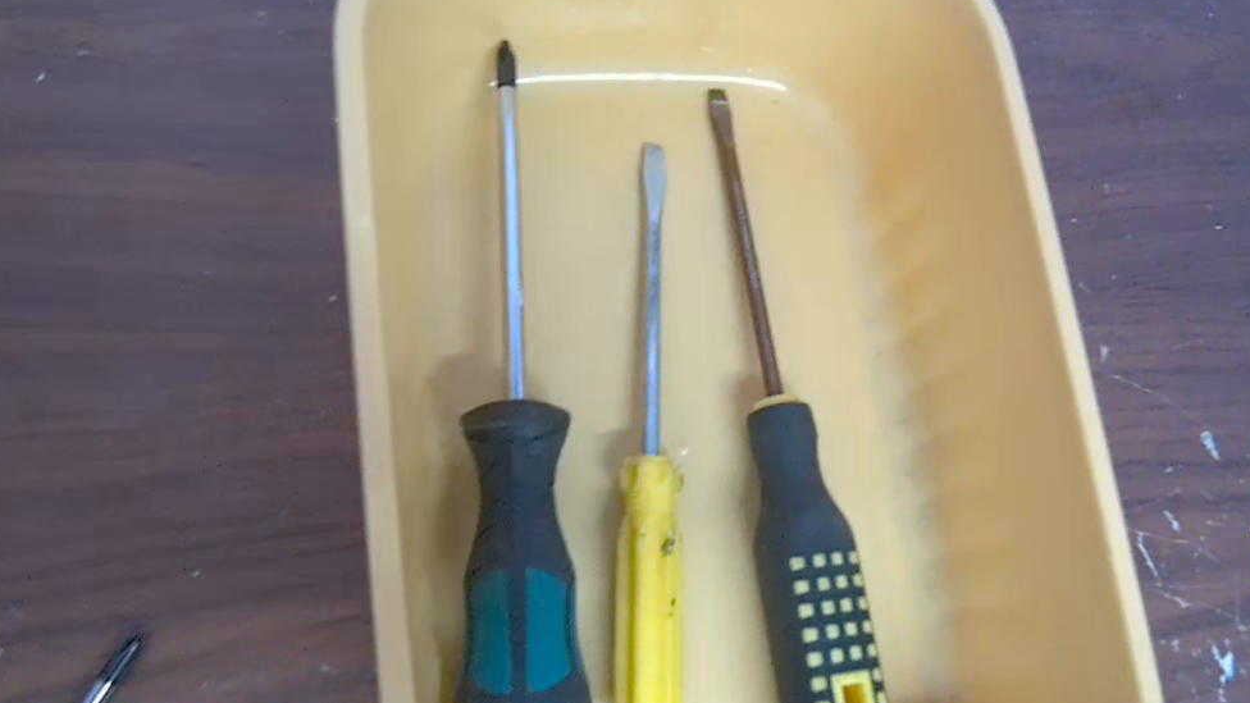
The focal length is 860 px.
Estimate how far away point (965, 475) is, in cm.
23.7
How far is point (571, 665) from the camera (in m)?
0.201
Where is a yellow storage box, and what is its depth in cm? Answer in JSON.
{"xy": [980, 322], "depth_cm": 22.8}
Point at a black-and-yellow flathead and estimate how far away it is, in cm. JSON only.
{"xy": [820, 598], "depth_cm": 21.6}
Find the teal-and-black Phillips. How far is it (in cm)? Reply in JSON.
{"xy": [524, 640], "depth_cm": 19.6}
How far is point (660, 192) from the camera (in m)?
0.260
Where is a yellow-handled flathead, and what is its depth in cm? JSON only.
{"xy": [653, 598], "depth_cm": 21.8}
